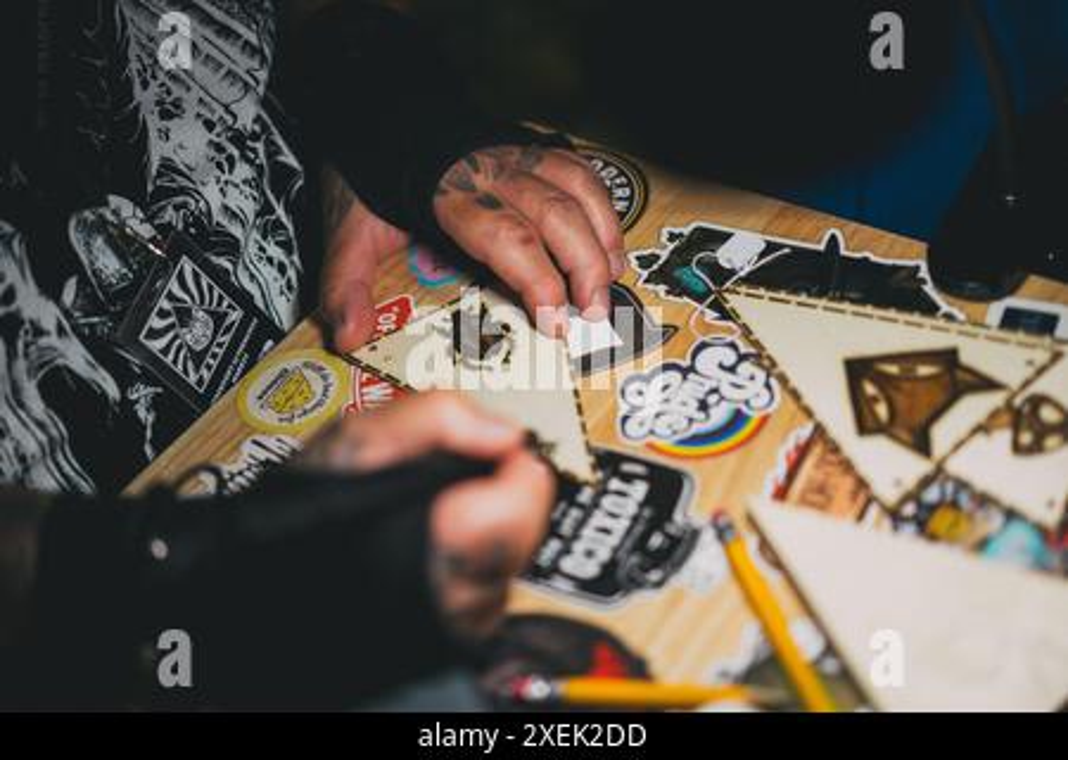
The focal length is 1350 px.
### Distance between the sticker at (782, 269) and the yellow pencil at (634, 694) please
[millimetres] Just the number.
238

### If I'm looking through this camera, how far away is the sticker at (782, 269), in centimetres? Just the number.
64.9

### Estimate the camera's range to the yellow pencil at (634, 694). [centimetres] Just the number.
50.6

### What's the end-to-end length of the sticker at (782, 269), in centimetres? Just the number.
16.3

